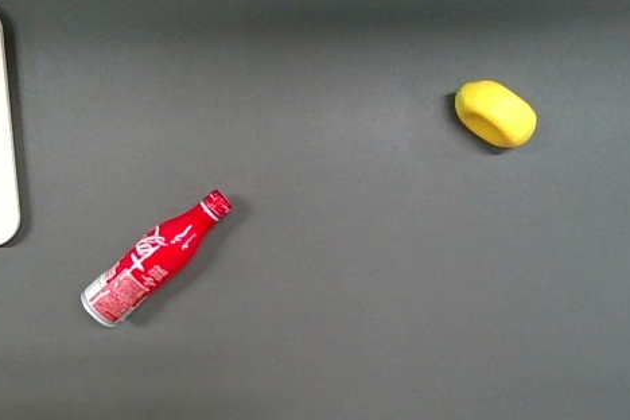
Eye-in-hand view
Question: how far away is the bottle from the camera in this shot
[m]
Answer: 0.537 m

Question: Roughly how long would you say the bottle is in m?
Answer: 0.187 m

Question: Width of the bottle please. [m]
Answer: 0.052 m

